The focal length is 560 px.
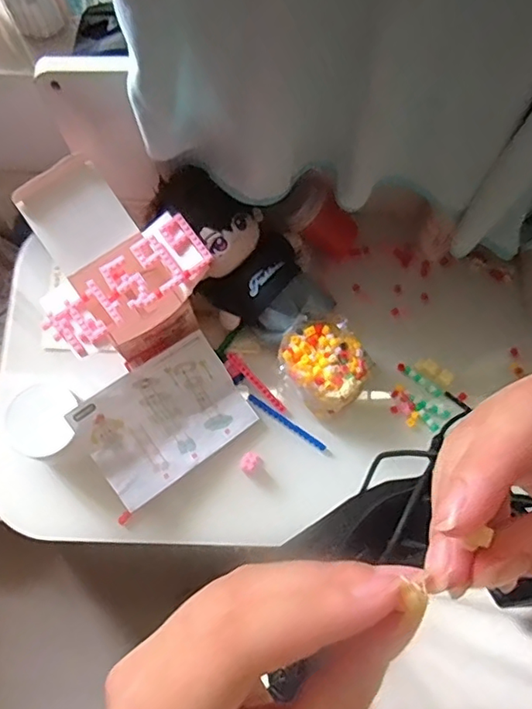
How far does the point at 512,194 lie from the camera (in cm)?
55.0

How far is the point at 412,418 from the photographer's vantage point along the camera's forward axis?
0.616 metres

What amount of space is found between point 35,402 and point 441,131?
1.522 ft

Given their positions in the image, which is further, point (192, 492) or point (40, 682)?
point (40, 682)

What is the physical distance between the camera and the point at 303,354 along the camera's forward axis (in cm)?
58.4

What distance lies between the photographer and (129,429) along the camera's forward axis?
571 mm

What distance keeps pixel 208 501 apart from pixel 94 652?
0.952 meters

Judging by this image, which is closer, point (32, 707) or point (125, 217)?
point (125, 217)

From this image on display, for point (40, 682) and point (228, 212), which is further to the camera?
point (40, 682)

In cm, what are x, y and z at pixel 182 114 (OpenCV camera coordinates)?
(-7.2, -20.7, 49.1)

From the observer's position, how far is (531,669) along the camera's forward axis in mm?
228

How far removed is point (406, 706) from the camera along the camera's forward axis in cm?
23.8

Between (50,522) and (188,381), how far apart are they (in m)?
0.211

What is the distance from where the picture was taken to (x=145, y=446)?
579mm

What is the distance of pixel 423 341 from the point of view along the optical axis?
65.6 centimetres

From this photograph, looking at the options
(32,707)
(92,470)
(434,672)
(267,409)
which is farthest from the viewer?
(32,707)

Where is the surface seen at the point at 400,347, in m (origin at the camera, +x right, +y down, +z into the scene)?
(0.158, -0.008, 0.655)

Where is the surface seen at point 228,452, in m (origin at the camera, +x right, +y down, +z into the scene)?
(-0.042, 0.109, 0.607)

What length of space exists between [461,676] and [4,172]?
0.724 meters

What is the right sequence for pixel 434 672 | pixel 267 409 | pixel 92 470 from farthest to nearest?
1. pixel 267 409
2. pixel 92 470
3. pixel 434 672

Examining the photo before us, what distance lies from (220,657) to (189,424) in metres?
0.467

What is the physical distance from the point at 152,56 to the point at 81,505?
1.433 feet

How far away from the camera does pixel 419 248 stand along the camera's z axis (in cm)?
67.5
